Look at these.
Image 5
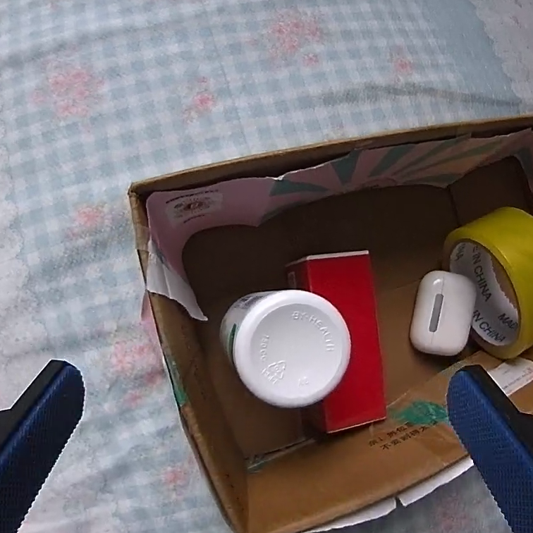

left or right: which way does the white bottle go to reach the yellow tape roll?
Right.
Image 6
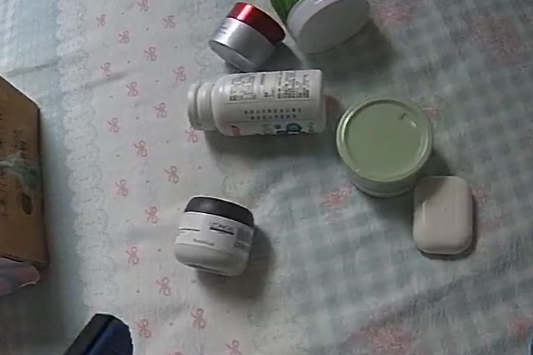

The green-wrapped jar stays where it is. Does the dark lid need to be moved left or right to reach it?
Right.
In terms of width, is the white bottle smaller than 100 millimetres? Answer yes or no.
Yes.
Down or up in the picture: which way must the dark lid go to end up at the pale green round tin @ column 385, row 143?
Up.
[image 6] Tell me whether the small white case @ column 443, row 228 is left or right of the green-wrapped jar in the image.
Right.
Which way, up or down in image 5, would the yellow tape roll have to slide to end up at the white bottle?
Down.
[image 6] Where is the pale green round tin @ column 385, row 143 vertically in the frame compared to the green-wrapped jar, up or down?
Down.
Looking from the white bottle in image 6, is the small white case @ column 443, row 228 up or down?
Down.
